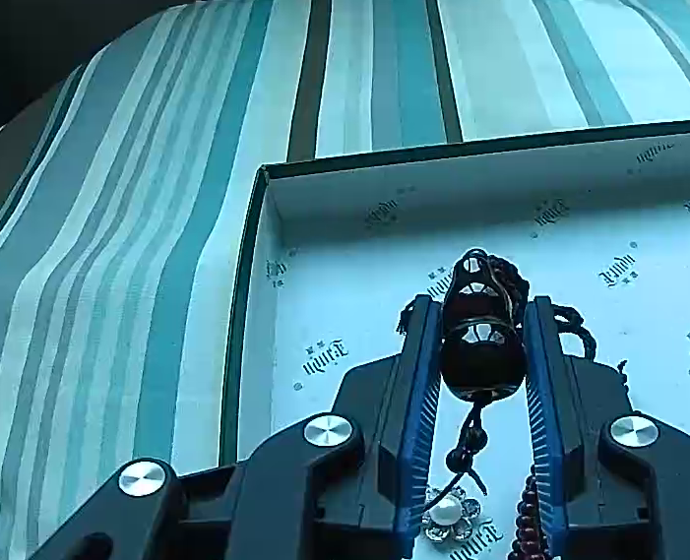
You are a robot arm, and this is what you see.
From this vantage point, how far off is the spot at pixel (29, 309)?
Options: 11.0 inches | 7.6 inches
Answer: 11.0 inches
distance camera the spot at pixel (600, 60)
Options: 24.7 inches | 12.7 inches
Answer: 12.7 inches
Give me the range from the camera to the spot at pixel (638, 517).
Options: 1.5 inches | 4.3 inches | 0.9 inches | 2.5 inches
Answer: 2.5 inches
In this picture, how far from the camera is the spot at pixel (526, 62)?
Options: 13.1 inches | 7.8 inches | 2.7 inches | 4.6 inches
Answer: 13.1 inches
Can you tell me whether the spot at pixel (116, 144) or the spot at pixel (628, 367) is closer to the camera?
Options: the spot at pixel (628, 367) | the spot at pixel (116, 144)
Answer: the spot at pixel (628, 367)
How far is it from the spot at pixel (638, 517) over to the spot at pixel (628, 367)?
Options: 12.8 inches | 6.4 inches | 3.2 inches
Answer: 6.4 inches
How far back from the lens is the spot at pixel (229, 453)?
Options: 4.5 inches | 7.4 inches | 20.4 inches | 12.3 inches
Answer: 7.4 inches
